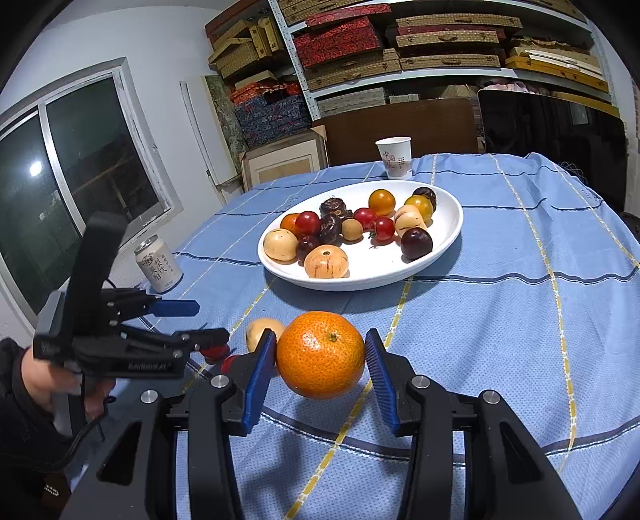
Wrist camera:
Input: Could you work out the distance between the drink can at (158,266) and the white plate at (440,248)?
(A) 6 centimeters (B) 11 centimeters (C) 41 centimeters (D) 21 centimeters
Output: C
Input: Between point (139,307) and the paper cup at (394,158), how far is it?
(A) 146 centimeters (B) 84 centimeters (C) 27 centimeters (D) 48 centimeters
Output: D
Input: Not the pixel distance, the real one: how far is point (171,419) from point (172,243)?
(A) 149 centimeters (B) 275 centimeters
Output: A
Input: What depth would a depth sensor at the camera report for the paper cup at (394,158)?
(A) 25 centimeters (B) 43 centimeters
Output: B
